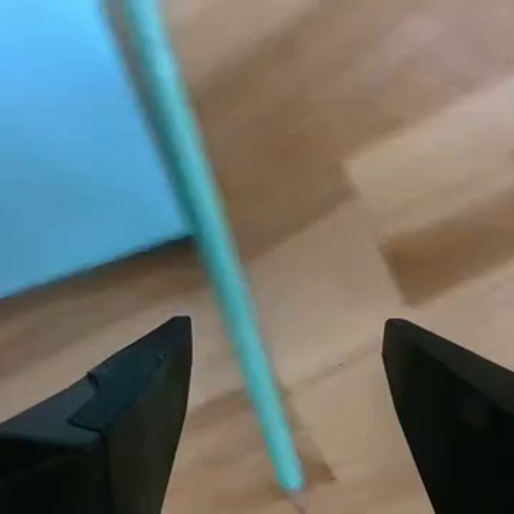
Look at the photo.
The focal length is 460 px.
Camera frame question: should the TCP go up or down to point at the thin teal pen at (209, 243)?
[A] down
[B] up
[B] up
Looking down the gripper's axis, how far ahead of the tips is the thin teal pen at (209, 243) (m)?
0.017 m
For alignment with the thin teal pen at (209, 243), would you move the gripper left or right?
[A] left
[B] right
[A] left
